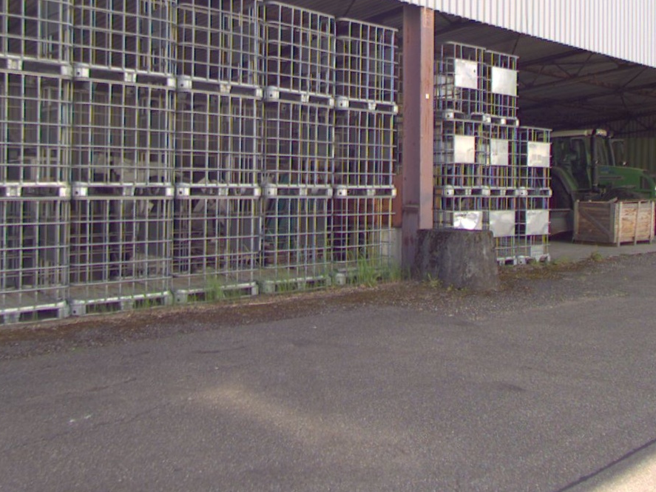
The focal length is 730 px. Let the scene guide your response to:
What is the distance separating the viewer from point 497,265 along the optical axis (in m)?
12.3

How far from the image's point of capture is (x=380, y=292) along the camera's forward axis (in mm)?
9335

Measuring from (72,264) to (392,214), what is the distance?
4.39 metres

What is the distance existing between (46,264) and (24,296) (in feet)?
1.29

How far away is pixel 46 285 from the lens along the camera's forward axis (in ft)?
25.0

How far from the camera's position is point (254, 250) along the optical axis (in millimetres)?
8805

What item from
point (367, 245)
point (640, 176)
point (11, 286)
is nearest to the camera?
point (11, 286)

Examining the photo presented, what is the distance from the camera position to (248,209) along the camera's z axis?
10384 millimetres

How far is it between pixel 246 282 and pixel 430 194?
3.56 m

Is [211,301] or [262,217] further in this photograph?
[262,217]

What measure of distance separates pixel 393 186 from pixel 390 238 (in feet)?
2.75

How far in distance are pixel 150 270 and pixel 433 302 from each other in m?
3.29

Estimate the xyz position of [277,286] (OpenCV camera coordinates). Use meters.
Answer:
(-0.64, 0.48, 9.14)

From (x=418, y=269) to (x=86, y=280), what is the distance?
15.0 ft

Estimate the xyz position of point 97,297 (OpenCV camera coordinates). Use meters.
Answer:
(-2.37, 0.50, 7.46)

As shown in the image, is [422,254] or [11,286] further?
[422,254]

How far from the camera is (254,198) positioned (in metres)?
8.76

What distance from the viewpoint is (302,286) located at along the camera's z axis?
923 centimetres

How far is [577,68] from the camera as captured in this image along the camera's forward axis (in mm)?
24907

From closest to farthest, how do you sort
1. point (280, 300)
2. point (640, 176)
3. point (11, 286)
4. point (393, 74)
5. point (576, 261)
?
point (11, 286), point (280, 300), point (393, 74), point (576, 261), point (640, 176)

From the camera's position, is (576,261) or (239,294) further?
(576,261)

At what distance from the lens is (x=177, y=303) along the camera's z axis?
7.91 m

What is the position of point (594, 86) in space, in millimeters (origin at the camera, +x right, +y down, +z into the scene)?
(10161, -5900, 28645)
